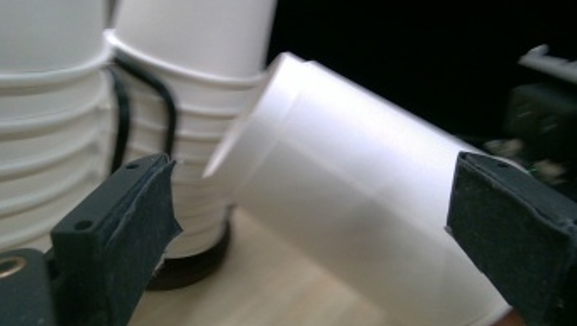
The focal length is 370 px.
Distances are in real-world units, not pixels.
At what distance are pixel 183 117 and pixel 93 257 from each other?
0.422 feet

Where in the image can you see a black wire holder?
(171,115)

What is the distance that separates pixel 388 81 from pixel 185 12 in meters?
1.066

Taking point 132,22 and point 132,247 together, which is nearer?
point 132,247

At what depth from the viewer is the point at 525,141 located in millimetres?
205

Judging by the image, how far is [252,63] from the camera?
0.647 ft

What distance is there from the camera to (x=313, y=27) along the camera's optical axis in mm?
1200

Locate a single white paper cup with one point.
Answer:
(357, 227)

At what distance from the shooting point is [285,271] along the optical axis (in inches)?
10.75

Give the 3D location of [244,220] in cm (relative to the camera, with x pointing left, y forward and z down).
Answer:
(3.7, 30.7, 4.8)

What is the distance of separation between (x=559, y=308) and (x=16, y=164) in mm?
141

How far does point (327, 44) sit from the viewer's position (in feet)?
3.931

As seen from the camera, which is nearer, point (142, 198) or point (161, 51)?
point (142, 198)

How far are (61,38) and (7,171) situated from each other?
1.71 inches

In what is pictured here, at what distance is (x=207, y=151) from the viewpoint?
0.655 ft

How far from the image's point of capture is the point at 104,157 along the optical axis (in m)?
0.154

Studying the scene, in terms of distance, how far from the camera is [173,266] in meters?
0.227

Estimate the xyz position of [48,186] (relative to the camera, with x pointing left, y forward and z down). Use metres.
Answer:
(0.084, 0.125, 0.008)

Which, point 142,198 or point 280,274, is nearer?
point 142,198
